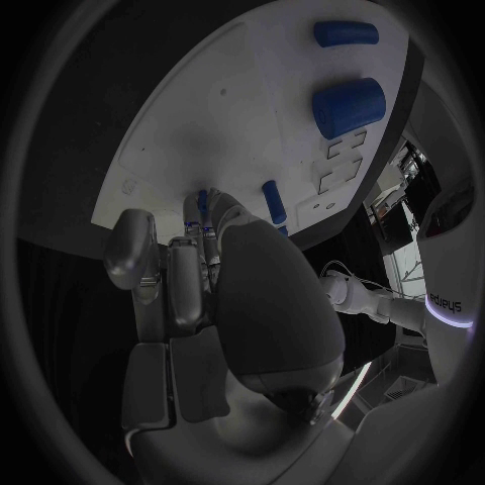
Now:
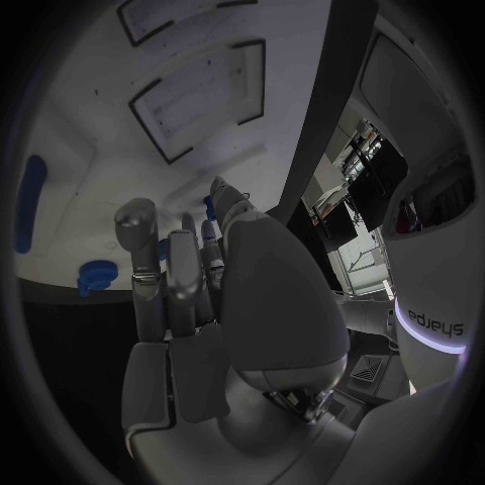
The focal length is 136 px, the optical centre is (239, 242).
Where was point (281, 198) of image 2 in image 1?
[351, 201]
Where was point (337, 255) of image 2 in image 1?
[393, 259]
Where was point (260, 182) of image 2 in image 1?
[342, 196]
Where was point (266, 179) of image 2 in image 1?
[345, 194]
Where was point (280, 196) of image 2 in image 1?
[349, 202]
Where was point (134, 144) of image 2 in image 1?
[303, 181]
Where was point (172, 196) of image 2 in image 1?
[302, 203]
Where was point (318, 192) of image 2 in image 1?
[376, 191]
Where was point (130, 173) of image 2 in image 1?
[294, 192]
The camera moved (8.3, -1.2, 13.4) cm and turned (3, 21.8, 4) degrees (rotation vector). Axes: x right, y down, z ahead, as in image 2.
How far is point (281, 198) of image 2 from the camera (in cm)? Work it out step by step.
Same point in image 1: (351, 201)
Lens distortion: too large to triangulate
Depth by eye ≈ 27.5 cm
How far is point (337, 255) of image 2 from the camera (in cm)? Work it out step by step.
Same point in image 1: (393, 259)
Lens distortion: too large to triangulate
Depth by eye ≈ 315.4 cm
